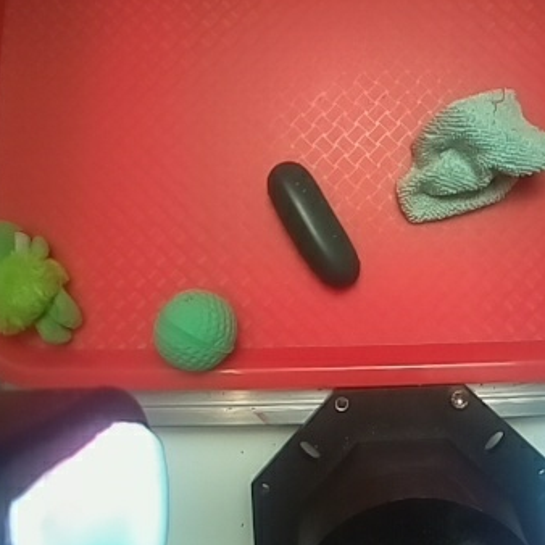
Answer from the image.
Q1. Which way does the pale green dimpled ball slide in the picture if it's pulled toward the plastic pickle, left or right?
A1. right

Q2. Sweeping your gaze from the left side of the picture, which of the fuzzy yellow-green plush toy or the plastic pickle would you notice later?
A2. the plastic pickle

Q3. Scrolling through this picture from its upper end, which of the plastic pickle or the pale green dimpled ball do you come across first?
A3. the plastic pickle

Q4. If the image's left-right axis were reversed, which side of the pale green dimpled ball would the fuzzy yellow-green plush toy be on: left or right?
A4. right

